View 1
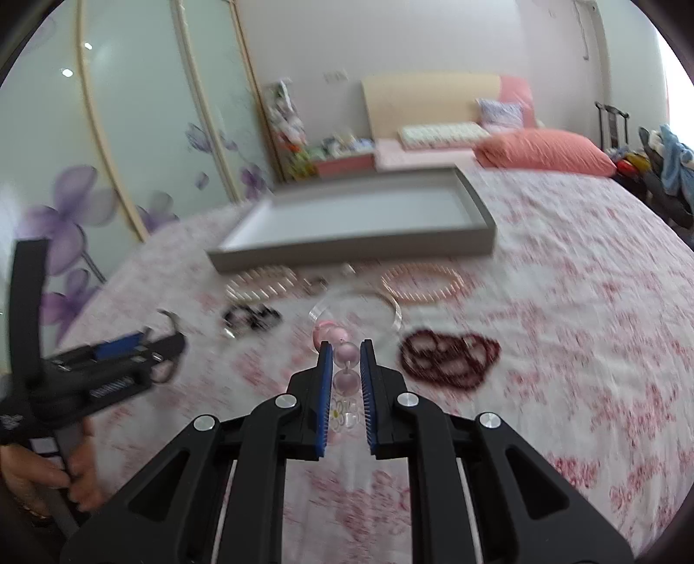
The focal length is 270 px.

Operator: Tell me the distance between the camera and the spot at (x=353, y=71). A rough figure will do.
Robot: Somewhere near 66 in.
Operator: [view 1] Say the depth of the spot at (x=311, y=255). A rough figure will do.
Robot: That's 11 in.
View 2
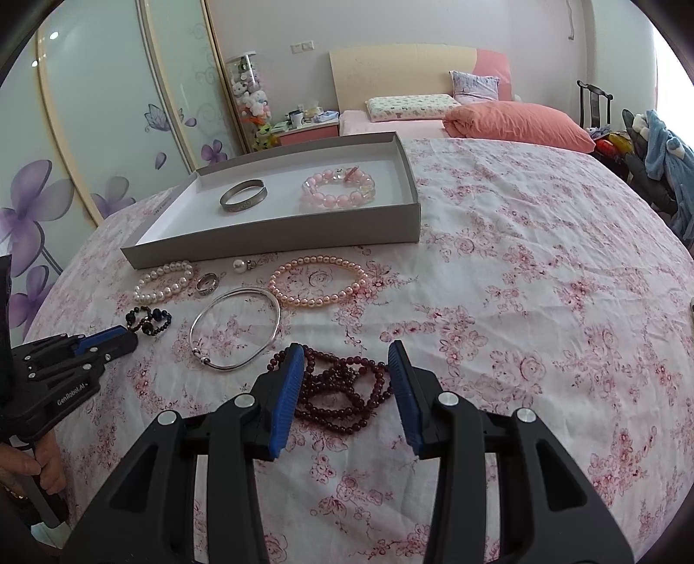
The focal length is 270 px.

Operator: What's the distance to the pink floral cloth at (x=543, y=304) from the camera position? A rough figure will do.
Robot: The pink floral cloth at (x=543, y=304) sits about 6 in away.
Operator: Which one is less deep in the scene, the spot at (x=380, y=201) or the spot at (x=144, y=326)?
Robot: The spot at (x=144, y=326) is closest.
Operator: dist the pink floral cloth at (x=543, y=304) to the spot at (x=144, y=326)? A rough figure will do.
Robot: approx 12 in
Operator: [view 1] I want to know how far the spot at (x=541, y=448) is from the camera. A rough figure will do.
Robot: About 4 in.
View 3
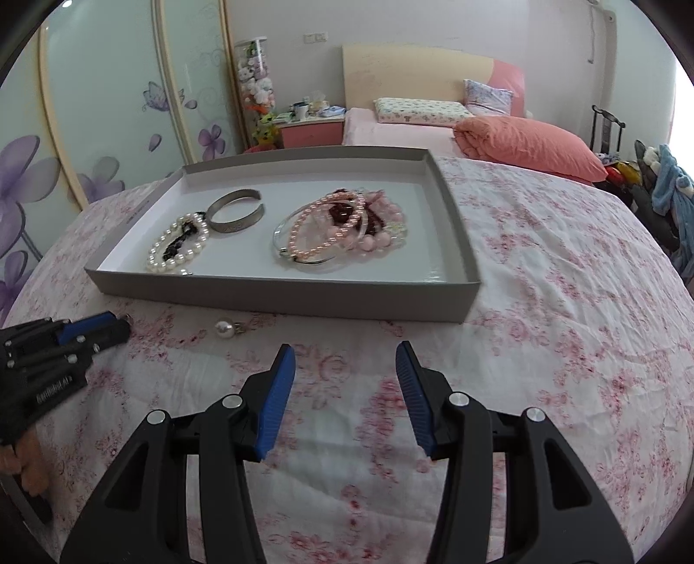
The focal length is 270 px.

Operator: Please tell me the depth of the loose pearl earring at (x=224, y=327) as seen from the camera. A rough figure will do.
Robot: Roughly 6 in.
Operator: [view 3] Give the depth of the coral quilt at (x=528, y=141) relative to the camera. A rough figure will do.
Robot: The depth is 31 in.
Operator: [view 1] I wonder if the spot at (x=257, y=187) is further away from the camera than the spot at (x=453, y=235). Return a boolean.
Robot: True
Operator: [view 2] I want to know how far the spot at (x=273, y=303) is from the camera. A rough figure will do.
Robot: Looks like 7 in.
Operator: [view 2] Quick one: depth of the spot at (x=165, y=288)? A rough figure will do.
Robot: 8 in or so.
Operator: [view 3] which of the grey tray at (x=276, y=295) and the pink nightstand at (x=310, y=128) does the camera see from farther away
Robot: The pink nightstand, by depth.
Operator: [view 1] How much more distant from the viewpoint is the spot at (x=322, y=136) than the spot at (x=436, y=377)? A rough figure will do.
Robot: The spot at (x=322, y=136) sits 76 in further back.
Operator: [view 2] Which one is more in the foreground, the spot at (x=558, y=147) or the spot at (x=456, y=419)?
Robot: The spot at (x=456, y=419) is nearer.
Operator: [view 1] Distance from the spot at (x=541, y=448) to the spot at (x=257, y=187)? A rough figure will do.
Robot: About 83 in, straight-line.
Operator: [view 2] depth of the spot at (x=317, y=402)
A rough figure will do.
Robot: It's 5 in away.
